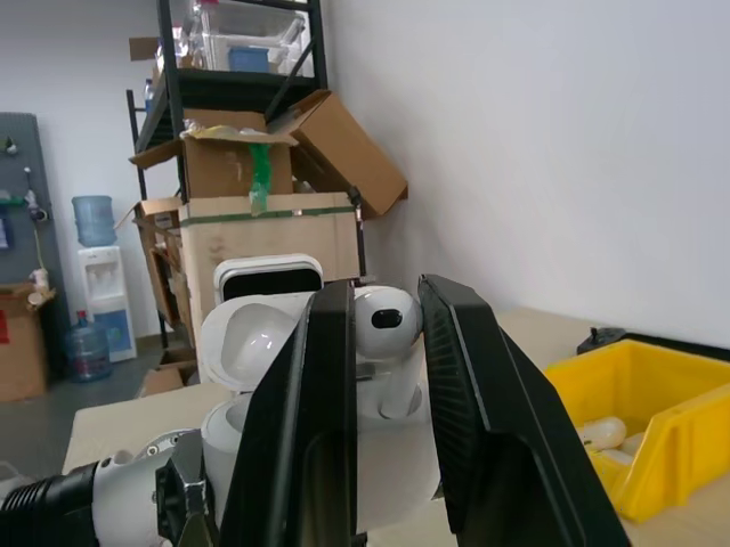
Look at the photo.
The camera depth at pixel <544, 402> is 6 cm.
The distance from the camera to the earbud at <384, 321> comes out to 9 cm.
Pixel <392, 349> lies at roughly 9 cm from the camera.
The distance from the camera to pixel <653, 367> is 44 cm.
